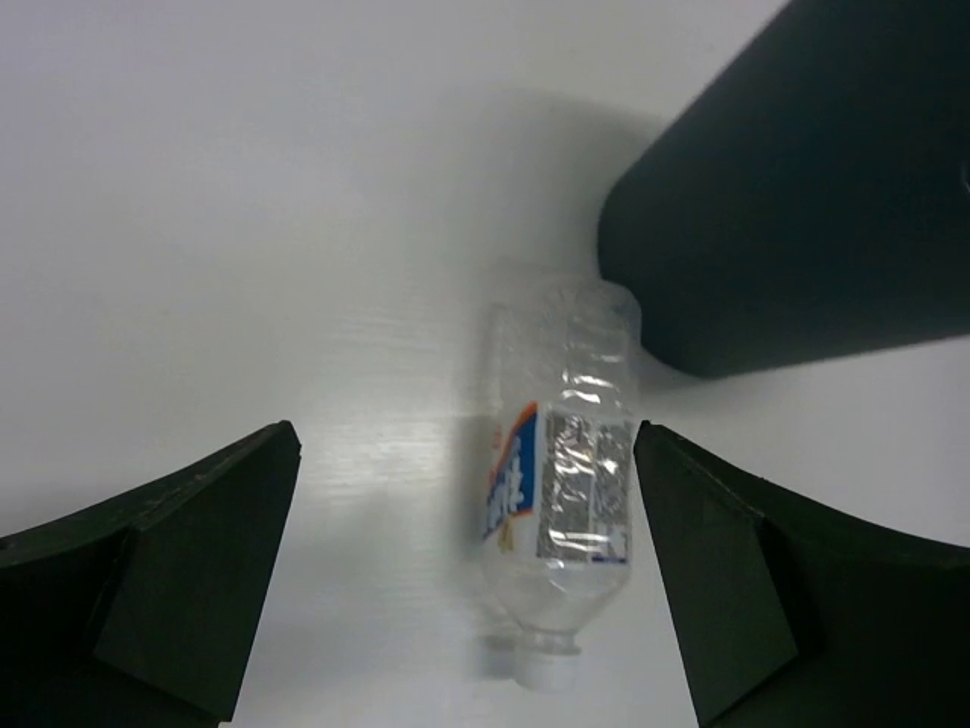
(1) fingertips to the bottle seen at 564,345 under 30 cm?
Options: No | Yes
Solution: Yes
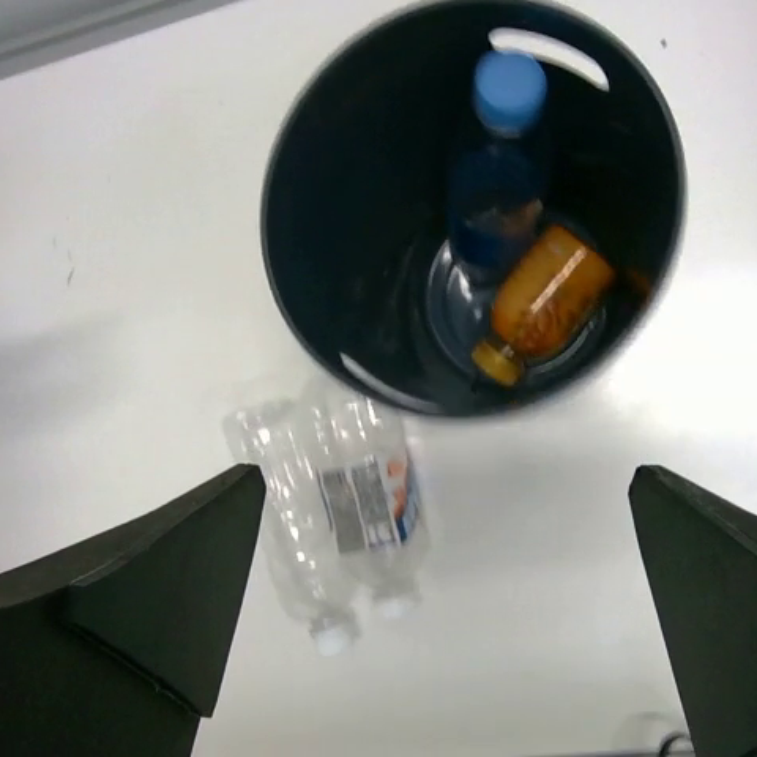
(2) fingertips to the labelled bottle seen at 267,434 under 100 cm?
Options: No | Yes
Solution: Yes
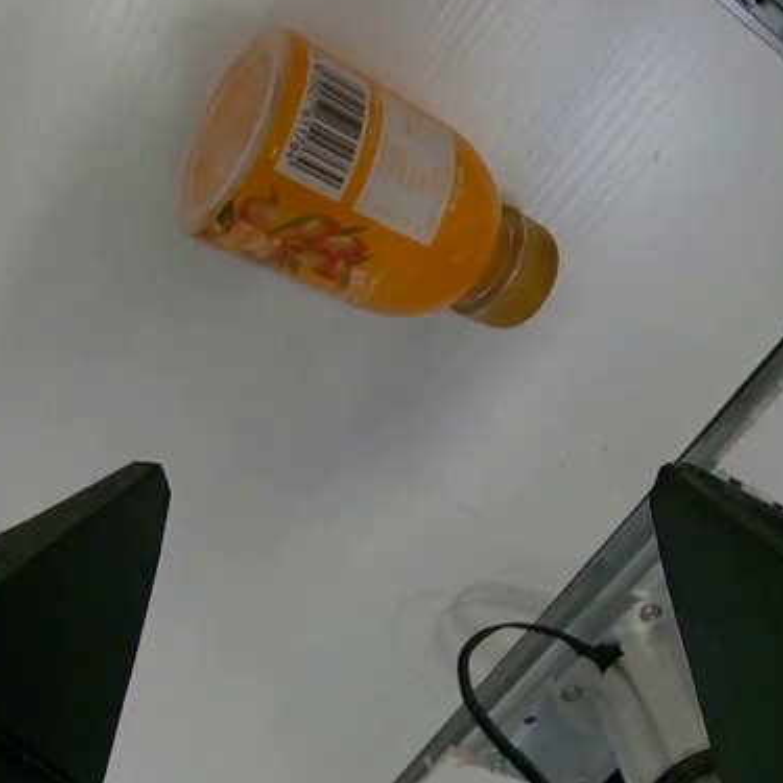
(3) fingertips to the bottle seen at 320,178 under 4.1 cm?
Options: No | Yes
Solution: No
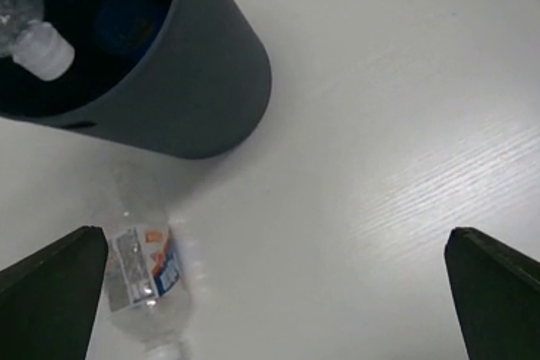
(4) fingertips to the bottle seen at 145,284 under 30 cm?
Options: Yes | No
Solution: No
